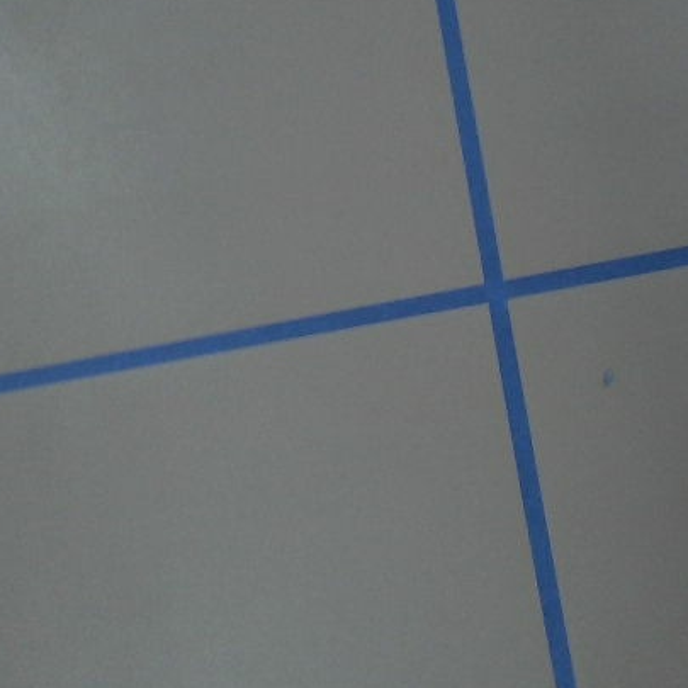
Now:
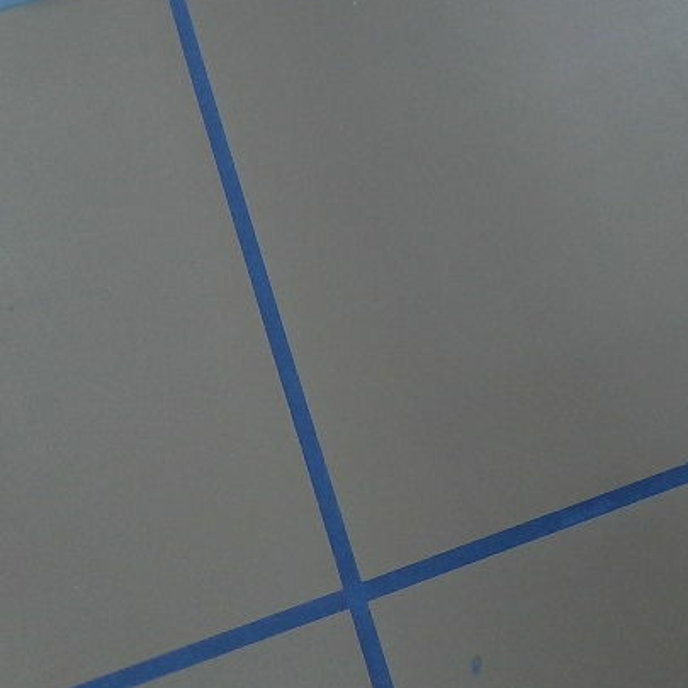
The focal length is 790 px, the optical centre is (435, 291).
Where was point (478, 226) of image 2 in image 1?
out of view
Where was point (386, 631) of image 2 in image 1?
[522, 329]
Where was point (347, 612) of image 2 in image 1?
[485, 306]
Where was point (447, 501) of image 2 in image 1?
[603, 214]
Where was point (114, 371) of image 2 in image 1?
[277, 36]
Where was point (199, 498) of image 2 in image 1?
[350, 175]
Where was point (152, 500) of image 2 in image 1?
[303, 170]
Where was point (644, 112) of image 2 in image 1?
out of view
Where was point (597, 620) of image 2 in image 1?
out of view
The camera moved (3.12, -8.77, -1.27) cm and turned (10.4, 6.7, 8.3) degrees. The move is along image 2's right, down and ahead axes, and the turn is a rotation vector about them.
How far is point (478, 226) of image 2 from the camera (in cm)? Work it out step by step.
In image 1: out of view, so can't triangulate
Depth: about 46.6 cm
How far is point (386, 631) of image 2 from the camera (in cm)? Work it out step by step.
In image 1: (522, 329)
Lens distortion: small
Corrected for the turn = (522, 329) rotated by (-10.4, -6.7, -8.3) degrees = (446, 468)
Shift in y = 468 - 631 = -163 px
Pixels from centre = 468 - 291 = 177 px
Depth = (focal length * move down - pixels from centre * move ahead) / shift = (790 * (-8.77) - 177 * (-1.27)) / (-163) = (-6928.3 - (-224.79)) / (-163) = -6703.51 / (-163) = 41.1 cm
